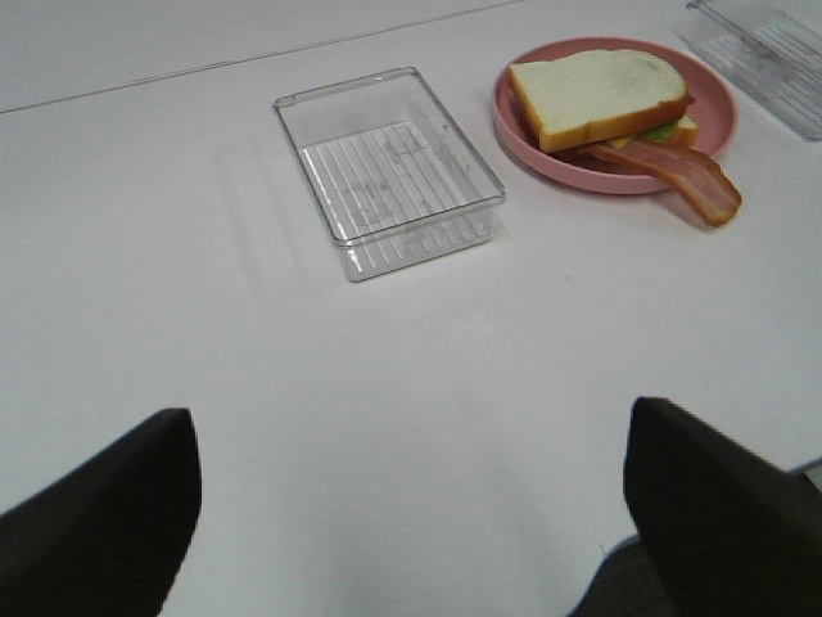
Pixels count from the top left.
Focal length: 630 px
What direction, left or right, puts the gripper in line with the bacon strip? Right!
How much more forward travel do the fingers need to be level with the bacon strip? About 383 millimetres, forward only.
